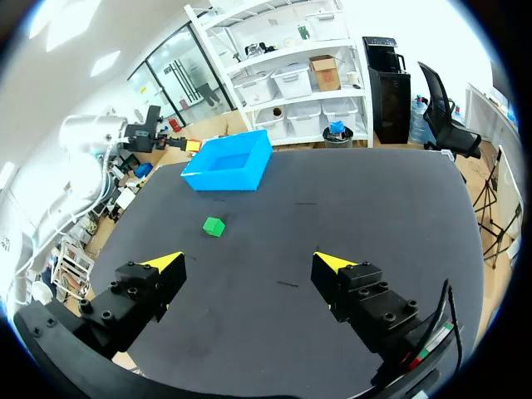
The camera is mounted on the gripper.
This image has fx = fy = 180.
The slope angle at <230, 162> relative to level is 3°.
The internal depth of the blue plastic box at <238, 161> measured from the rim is 70 mm.
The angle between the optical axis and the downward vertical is 45°.
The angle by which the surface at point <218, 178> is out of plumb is 1°.
